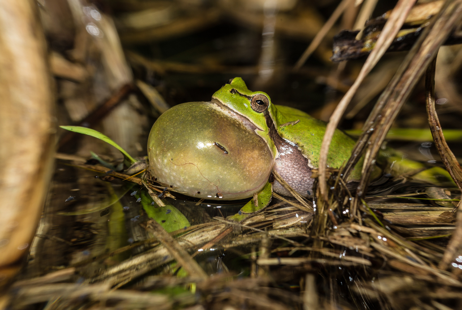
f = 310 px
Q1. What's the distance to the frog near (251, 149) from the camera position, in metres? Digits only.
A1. 0.054

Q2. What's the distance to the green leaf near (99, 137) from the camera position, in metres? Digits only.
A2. 0.057

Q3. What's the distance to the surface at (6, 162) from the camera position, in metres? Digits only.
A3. 0.039

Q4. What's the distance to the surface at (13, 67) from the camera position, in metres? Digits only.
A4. 0.041

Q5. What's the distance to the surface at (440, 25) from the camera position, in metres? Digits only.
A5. 0.044

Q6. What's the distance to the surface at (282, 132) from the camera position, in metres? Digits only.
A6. 0.062

